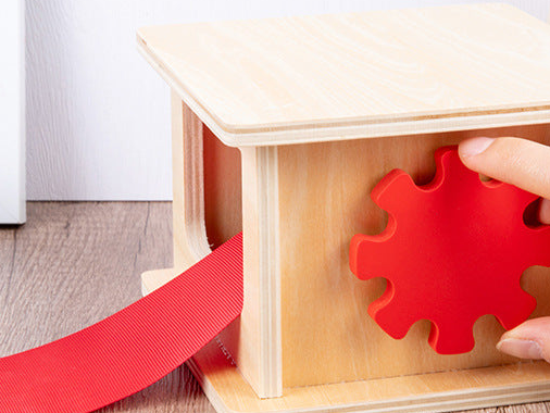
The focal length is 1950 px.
In three-dimensional space, how far apart are the box lid near [389, 74] and the wooden box near [321, 175]? Tell me briefly. -> Around 5.2 cm.
